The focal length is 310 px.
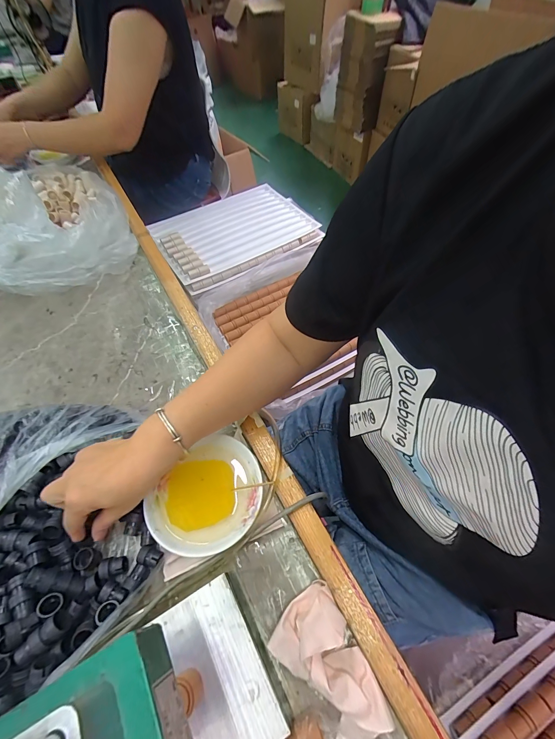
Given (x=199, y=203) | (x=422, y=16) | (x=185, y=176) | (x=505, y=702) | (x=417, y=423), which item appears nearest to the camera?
(x=417, y=423)

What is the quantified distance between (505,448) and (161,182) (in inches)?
44.38

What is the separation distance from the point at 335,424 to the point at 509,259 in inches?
14.67

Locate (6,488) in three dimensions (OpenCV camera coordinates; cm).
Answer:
(-29.9, 13.2, 34.5)

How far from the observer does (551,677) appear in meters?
0.415

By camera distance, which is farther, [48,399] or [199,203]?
[199,203]

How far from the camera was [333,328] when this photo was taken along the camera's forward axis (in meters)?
0.299

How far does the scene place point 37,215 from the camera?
55.7 cm

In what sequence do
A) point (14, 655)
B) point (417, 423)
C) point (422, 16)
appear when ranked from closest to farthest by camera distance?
point (417, 423)
point (14, 655)
point (422, 16)

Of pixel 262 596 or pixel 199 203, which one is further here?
pixel 199 203

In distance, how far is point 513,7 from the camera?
3.472 feet

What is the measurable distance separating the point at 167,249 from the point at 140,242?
0.226m

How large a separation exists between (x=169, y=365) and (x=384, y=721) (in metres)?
0.466

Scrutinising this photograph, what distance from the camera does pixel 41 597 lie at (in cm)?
30.4

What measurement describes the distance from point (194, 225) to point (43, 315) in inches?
21.59

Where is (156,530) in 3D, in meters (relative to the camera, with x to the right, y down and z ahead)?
(-0.132, 0.176, 0.341)

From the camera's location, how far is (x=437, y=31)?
3.494ft

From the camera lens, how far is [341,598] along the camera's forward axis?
307 mm

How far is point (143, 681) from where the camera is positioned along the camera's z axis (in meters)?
0.133

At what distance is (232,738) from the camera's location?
0.243 metres

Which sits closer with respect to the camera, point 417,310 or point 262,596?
point 417,310

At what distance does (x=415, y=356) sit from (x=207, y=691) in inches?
12.58

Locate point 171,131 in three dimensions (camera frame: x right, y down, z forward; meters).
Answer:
(-0.281, -0.634, 0.831)
